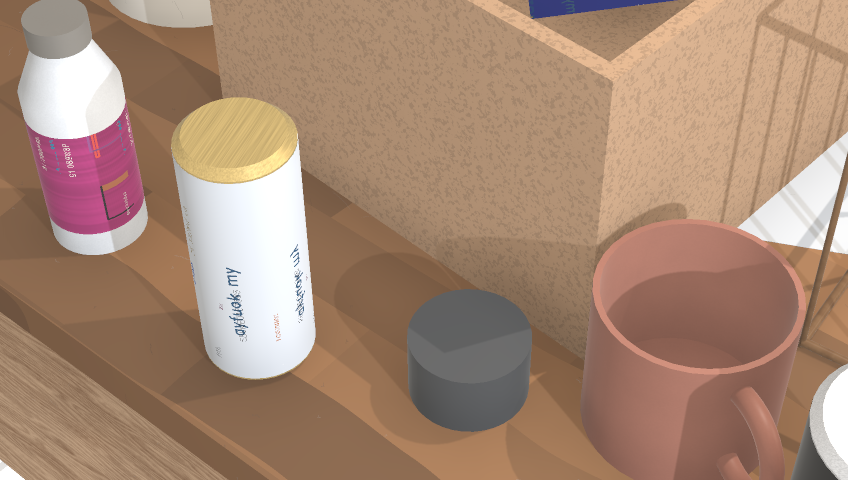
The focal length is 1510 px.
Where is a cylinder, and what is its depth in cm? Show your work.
Position in the image: (469, 359)
Edges: (469, 289), (469, 431)
Size in the image = 431 - 289 = 142 px
Physical size: about 6.6 cm
Depth = focal length * physical size / size in the image = 1510 * 6.6 / 142 = 70.2 cm
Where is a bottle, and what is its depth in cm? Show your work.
Position in the image: (80, 132)
Edges: (29, 135), (128, 116)
Size in the image = sqrt((128 - 29)^2 + (135 - 116)^2) = 101 px
Physical size: about 4.7 cm
Depth = focal length * physical size / size in the image = 1510 * 4.7 / 101 = 70.3 cm
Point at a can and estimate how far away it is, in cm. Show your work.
Position in the image: (246, 235)
Edges: (188, 244), (306, 232)
Size in the image = sqrt((306 - 188)^2 + (244 - 232)^2) = 119 px
Physical size: about 5.1 cm
Depth = focal length * physical size / size in the image = 1510 * 5.1 / 119 = 64.7 cm
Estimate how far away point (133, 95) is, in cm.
85.6
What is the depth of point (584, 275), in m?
0.678
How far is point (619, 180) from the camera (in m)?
0.644
